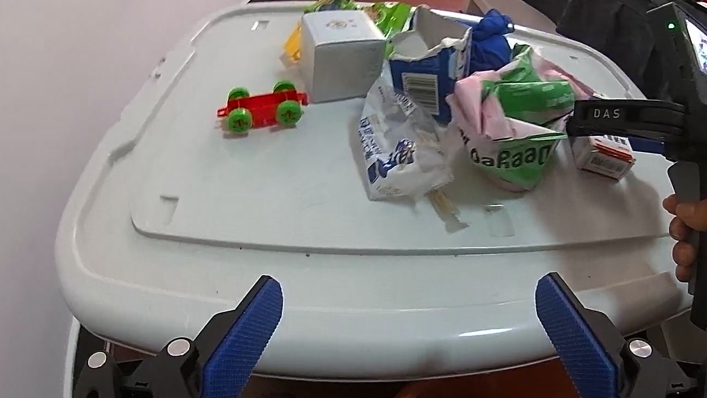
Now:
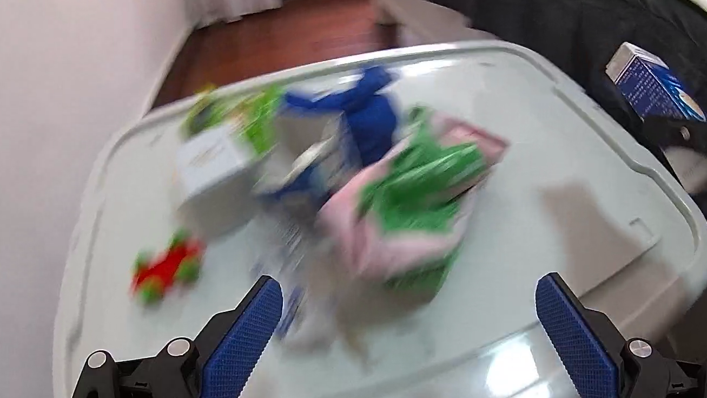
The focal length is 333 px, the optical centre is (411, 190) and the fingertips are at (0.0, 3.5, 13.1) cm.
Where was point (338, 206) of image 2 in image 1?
[467, 85]
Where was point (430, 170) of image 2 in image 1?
[535, 87]
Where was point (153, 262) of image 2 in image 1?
[251, 97]
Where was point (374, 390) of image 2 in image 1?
[451, 251]
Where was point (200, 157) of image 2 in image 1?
[333, 24]
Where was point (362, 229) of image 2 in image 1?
[486, 105]
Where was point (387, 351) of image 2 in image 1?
[473, 219]
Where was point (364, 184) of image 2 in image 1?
[485, 79]
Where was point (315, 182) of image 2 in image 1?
[442, 69]
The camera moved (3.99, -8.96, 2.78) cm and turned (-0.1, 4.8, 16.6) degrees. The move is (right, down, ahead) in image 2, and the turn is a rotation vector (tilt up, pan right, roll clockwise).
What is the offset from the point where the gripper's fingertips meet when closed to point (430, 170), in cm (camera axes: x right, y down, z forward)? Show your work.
Same point in image 1: (535, 87)
Lens distortion: too large to triangulate
Depth ≈ 21.7 cm
Right of the camera = (x - centre x) · depth / focal length = (430 - 411) · 21.7 / 333 = 1.2 cm
Down from the camera = (y - centre y) · depth / focal length = (170 - 190) · 21.7 / 333 = -1.3 cm
Offset = (right, down, depth) - fingertips = (1.2, -1.3, 21.7) - (0.0, 3.5, 13.1) = (1.2, -4.8, 8.6) cm
If I closed now, would that point be between the fingertips? no
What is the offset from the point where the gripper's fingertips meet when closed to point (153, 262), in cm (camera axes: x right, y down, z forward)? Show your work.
Same point in image 1: (251, 97)
Lens distortion: too large to triangulate
Depth ≈ 19.7 cm
Right of the camera ≈ -20.2 cm
Down from the camera ≈ 5.6 cm
Offset = (right, down, depth) - fingertips = (-20.2, 5.6, 19.7) - (0.0, 3.5, 13.1) = (-20.2, 2.1, 6.6) cm
If I closed now, would that point be between the fingertips? no
